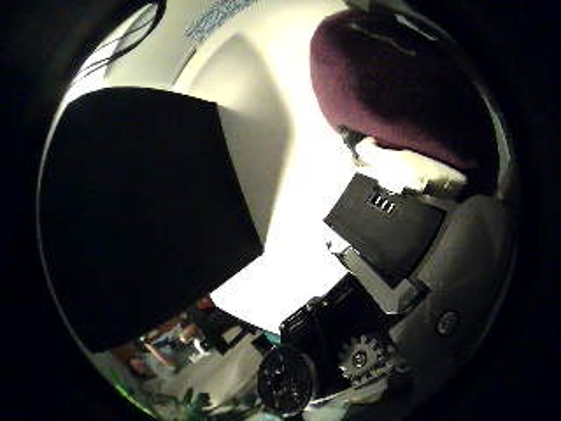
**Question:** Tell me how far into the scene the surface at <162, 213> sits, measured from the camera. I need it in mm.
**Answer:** 93

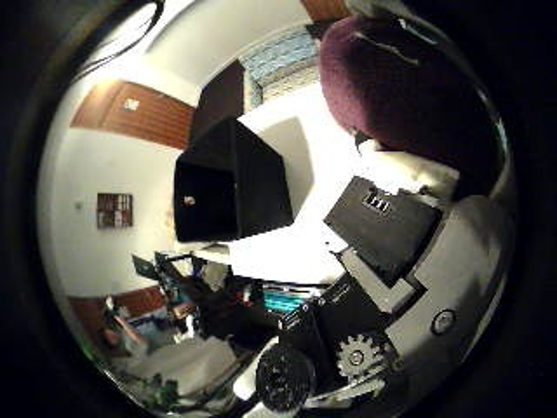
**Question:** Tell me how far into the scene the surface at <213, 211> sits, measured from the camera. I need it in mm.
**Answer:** 466

